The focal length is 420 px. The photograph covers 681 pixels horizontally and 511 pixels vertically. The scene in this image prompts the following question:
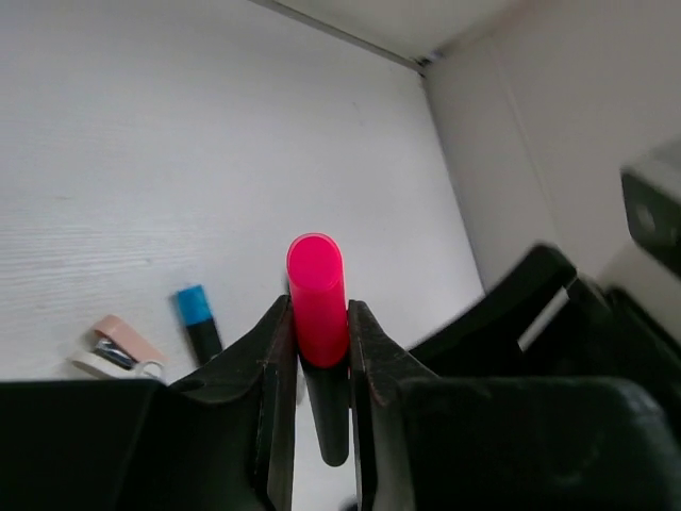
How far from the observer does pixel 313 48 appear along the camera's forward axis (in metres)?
0.623

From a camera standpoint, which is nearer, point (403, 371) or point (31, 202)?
point (403, 371)

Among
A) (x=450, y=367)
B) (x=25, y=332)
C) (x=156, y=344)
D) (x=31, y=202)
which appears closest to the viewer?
(x=450, y=367)

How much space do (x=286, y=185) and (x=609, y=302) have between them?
40.3 cm

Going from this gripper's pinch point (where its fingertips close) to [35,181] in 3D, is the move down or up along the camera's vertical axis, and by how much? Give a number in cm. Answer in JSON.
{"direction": "up", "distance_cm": 7.8}

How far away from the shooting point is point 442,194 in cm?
81.4

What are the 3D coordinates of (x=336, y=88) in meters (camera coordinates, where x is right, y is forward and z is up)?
(-0.011, 0.641, 0.266)

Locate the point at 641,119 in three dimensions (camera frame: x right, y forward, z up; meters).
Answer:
(0.511, 0.707, 0.243)

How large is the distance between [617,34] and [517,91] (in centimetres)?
18.0

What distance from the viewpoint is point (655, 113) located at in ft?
2.274

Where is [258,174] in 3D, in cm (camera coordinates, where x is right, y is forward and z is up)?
(-9.9, 48.4, 10.2)

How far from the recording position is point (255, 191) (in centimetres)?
47.7

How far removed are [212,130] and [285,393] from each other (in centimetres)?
43.9

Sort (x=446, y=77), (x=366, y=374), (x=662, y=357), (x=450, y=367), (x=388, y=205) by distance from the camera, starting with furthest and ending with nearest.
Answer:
(x=446, y=77)
(x=388, y=205)
(x=450, y=367)
(x=662, y=357)
(x=366, y=374)

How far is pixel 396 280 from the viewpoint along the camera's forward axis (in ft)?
2.075

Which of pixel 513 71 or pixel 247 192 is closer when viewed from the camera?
pixel 247 192

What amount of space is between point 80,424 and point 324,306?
7.7cm

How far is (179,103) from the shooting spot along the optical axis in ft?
1.412

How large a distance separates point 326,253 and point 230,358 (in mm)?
35

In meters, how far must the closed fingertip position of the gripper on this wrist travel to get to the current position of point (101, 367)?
0.234

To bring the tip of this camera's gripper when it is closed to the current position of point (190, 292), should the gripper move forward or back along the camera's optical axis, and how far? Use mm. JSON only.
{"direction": "forward", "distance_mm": 225}

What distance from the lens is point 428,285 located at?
0.696 metres

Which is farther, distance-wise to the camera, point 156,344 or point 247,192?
point 247,192

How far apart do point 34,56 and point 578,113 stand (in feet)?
2.696

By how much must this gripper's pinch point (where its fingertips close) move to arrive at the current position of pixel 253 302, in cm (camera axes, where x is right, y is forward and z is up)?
(-8.8, 28.8, -2.7)

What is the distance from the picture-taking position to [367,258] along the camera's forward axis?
59.5 cm

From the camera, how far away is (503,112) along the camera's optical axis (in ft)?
2.811
